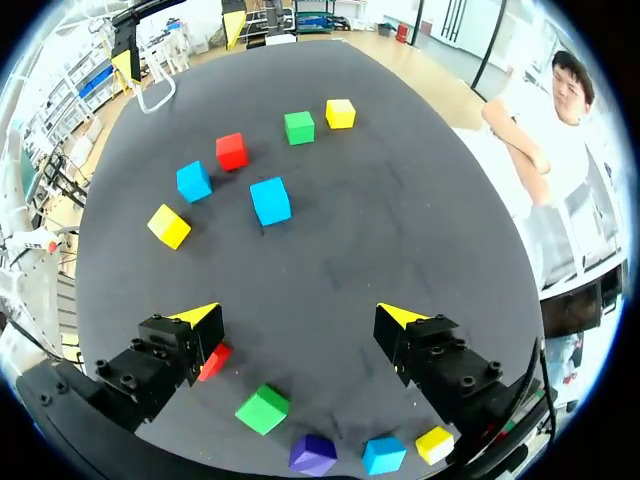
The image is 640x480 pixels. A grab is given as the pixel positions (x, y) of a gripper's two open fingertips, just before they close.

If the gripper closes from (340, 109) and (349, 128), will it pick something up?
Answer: Yes

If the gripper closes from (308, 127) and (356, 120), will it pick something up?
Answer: No

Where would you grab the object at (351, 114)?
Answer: [[320, 119], [358, 118]]

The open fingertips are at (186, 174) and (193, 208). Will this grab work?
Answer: Yes

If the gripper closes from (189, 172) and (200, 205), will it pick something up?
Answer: Yes

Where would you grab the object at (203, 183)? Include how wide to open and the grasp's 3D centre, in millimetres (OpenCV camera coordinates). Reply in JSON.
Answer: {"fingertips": [[178, 195], [217, 176]], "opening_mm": 53, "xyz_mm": [-124, -53, 215]}

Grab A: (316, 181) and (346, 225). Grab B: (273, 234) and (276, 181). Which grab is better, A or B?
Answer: B

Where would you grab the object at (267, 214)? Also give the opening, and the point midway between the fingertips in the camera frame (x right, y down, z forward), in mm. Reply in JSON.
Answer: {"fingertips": [[247, 215], [297, 198]], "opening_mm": 52, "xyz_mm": [-32, -25, 203]}

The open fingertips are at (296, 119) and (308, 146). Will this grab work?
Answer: Yes

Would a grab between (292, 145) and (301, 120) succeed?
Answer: Yes

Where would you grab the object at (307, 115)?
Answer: [[279, 136], [319, 129]]

